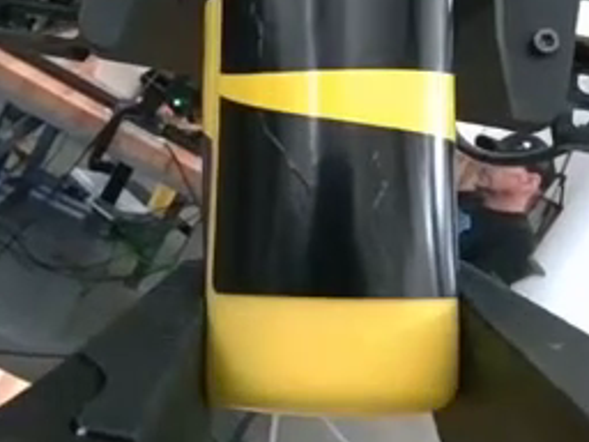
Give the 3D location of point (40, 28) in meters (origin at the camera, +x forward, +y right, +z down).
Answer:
(0.180, -0.064, -0.048)

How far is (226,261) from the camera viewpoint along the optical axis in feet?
0.290

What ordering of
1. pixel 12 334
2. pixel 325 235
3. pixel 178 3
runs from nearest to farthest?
pixel 325 235 → pixel 178 3 → pixel 12 334

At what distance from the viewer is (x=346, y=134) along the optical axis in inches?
3.32

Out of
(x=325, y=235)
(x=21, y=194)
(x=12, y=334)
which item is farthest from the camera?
(x=21, y=194)

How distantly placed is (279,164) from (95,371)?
0.031 m

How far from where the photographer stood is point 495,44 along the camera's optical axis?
13.4 centimetres

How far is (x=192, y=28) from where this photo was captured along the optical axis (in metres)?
0.145

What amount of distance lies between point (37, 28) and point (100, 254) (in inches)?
107.55

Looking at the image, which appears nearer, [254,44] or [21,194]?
[254,44]

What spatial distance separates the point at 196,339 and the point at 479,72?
0.275 ft

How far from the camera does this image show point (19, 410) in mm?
63

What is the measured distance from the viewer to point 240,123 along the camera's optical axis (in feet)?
0.289

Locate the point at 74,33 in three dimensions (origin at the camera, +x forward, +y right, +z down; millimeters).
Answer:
(177, -54, -46)

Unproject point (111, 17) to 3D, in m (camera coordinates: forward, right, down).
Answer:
(0.157, -0.040, -0.044)

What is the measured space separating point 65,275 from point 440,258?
8.715ft

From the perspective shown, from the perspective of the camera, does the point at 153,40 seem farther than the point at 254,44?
Yes

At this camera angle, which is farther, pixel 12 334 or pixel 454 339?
pixel 12 334

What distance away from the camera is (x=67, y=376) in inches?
2.72

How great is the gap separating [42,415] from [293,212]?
0.116ft

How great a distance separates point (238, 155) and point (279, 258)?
0.013 m

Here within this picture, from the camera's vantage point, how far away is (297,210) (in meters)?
0.085

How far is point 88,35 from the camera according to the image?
15.7 centimetres
